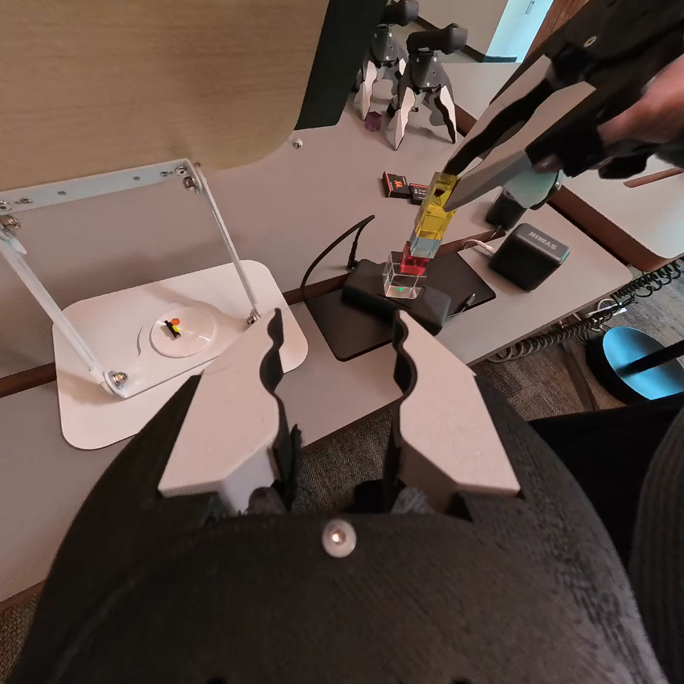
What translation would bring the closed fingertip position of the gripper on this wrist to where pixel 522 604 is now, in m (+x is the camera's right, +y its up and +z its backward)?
(0.027, -0.054, 0.109)

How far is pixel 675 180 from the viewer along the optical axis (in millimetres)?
621

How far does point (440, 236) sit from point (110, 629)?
11.91 inches

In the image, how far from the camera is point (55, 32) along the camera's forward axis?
0.450 ft

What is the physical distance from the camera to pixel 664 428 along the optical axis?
0.555 ft

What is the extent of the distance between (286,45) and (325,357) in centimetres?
25.3

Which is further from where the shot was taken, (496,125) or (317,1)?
(496,125)

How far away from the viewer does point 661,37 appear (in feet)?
0.485

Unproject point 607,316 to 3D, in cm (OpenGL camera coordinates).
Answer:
(119.4, 11.5, -129.2)

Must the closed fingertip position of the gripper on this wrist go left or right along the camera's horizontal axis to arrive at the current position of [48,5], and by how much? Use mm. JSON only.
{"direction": "left", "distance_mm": 131}

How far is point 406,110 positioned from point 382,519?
69.9 centimetres

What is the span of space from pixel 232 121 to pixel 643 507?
1.204 feet

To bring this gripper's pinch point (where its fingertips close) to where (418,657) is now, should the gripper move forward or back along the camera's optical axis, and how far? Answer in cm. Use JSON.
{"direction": "back", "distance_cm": 11.4}

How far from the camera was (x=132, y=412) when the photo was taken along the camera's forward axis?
260mm

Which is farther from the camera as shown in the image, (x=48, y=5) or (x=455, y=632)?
(x=48, y=5)

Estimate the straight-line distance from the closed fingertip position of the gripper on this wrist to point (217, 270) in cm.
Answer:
26.7

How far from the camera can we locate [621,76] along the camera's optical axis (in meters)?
0.157

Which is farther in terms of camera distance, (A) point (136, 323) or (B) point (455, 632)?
(A) point (136, 323)

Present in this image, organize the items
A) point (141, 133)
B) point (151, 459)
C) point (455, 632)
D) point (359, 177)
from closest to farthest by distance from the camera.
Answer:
point (455, 632), point (151, 459), point (141, 133), point (359, 177)

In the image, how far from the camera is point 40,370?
0.890ft

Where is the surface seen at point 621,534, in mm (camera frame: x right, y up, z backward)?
(165, -114, -169)

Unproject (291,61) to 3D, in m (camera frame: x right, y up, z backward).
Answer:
(-0.037, 0.203, -0.208)

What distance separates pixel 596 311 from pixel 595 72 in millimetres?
1637

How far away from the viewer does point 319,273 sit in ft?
1.254

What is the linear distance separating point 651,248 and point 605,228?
73mm

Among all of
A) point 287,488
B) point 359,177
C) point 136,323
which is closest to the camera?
point 287,488

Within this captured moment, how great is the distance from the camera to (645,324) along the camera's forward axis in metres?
1.459
